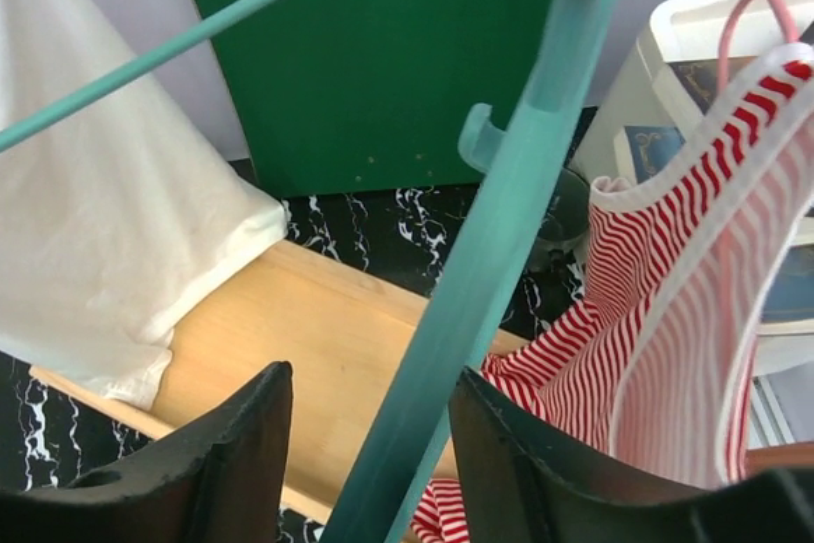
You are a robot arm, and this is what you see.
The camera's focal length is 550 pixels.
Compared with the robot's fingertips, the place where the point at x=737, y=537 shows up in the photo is lower.
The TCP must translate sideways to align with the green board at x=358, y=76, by 9 mm left.
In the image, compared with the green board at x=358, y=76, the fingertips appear lower.
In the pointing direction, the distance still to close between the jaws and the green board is 392 mm.
